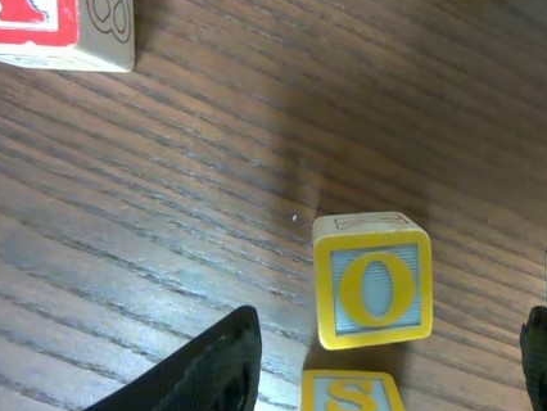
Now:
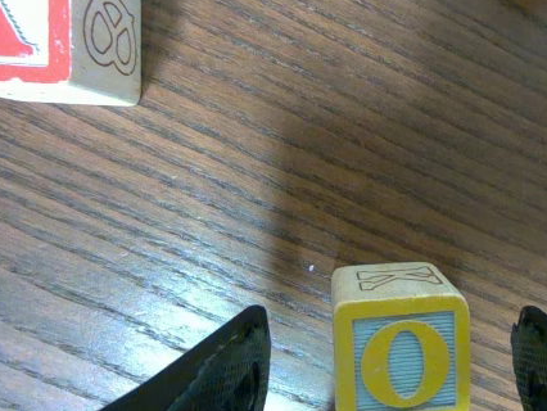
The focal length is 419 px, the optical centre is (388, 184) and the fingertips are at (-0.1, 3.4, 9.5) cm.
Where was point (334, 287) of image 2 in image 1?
[314, 232]
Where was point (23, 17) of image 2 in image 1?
out of view
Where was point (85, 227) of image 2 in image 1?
[88, 183]
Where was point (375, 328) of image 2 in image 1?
[350, 259]
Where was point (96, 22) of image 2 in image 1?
out of view
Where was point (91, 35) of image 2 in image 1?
[93, 4]
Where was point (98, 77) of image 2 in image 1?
[100, 43]
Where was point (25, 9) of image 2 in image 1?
out of view
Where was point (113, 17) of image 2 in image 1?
out of view
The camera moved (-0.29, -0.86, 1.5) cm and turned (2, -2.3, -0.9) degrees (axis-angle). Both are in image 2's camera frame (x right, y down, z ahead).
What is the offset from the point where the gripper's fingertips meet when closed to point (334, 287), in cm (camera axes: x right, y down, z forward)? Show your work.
Same point in image 1: (314, 232)
Lens distortion: small
Without the rotation = (314, 232) rotated by (-2, 2.3, 0.9) degrees = (330, 245)
Shift in y = 245 − 287 = -42 px
Pixels from centre = 245 − 184 = 61 px
Depth = (focal length × move down − pixels from centre × move ahead) / shift = (419 × (-0.86) − 61 × 1.5) / (-42) = (-360.34 − 91.5) / (-42) = -451.84 / (-42) = 10.8 cm
Right of the camera = (x − centre x) × depth / focal length = (334 − 388) × 10.8 / 419 = -1.4 cm
Down from the camera = (y − centre y) × depth / focal length = (287 − 184) × 10.8 / 419 = 2.7 cm
Offset = (right, down, depth) − fingertips = (-1.4, 2.7, 10.8) − (-0.1, 3.4, 9.5) = (-1.3, -0.7, 1.3) cm
Between the fingers? maybe
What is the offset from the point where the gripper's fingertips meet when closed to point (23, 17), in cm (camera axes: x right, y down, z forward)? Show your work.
Same point in image 1: out of view, so can't triangulate
Depth by eye ≈ 7.7 cm
Right of the camera = (x − centre x) × depth / focal length = (23 − 388) × 7.7 / 419 = -6.7 cm
Down from the camera = (y − centre y) × depth / focal length = (17 − 184) × 7.7 / 419 = -3.1 cm
Offset = (right, down, depth) − fingertips = (-6.7, -3.1, 7.7) − (-0.1, 3.4, 9.5) = (-6.6, -6.5, -1.8) cm
Between the fingers? no
